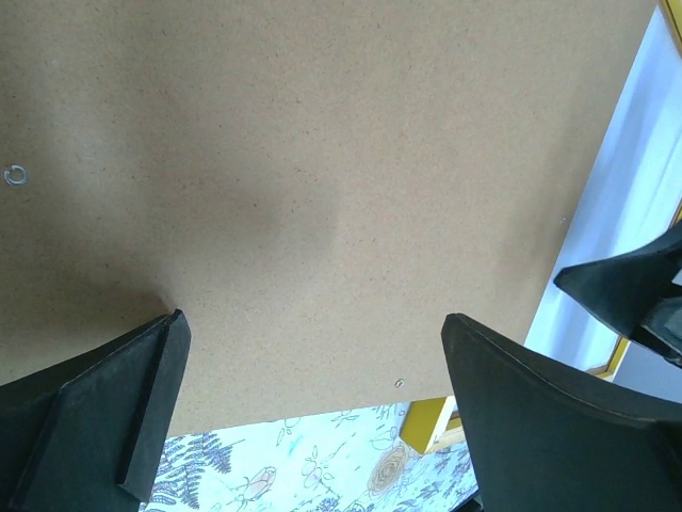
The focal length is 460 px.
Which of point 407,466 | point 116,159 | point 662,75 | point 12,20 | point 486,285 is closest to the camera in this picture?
point 12,20

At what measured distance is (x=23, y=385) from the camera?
0.271 feet

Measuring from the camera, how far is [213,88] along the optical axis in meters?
0.131

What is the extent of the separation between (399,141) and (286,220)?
58 millimetres

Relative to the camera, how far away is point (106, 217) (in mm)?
124

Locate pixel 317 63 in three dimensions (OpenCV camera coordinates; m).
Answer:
(-0.008, -0.063, 0.150)

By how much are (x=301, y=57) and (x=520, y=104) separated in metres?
0.132

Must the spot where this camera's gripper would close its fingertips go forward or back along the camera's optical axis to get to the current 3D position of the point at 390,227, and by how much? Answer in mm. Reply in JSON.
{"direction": "forward", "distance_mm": 50}

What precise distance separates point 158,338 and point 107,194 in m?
0.042

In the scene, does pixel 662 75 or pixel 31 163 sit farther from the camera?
pixel 662 75

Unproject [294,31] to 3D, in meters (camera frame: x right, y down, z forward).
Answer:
(-0.014, -0.069, 0.141)

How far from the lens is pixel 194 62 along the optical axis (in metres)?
0.125

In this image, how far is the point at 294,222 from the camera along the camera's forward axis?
16.6 cm

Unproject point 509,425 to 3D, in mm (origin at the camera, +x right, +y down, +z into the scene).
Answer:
(36, 36, 99)

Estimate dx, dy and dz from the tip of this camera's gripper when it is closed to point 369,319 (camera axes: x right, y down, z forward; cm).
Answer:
(2.2, 0.9, 6.3)

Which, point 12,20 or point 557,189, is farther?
point 557,189

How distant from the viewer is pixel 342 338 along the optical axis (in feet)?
0.674

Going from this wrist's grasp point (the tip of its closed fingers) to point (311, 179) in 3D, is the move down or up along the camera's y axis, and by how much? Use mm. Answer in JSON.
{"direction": "up", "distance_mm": 48}

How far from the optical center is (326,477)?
0.831 ft

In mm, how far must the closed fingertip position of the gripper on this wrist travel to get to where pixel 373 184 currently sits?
65

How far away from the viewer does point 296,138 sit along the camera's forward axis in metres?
0.155

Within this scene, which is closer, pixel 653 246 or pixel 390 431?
pixel 390 431

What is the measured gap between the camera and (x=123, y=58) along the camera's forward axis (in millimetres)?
114

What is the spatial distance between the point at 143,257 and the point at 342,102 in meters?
0.085

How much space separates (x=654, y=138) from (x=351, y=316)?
0.365 metres

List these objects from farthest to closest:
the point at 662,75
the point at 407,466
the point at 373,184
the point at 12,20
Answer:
the point at 662,75, the point at 407,466, the point at 373,184, the point at 12,20
